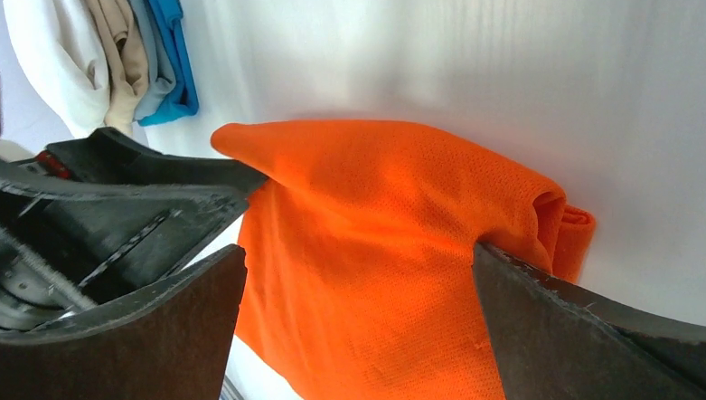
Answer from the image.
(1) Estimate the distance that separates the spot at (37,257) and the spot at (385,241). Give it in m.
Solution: It comes to 0.153 m.
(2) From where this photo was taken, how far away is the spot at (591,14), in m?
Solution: Looks like 0.112 m.
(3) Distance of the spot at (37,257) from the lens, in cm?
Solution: 16.9 cm or so.
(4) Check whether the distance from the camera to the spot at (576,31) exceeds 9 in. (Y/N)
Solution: N
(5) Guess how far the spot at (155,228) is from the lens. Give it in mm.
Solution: Approximately 185 mm.
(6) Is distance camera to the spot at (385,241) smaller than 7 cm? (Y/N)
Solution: N
